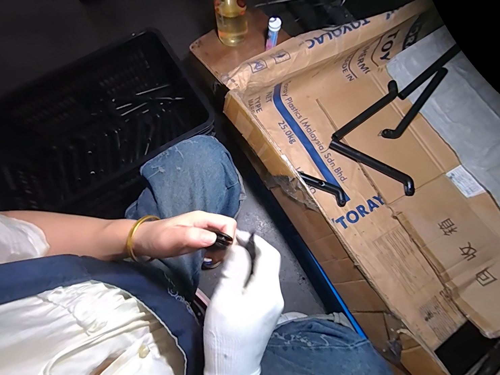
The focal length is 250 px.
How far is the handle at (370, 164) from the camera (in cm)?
66.3
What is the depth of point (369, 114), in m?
0.682
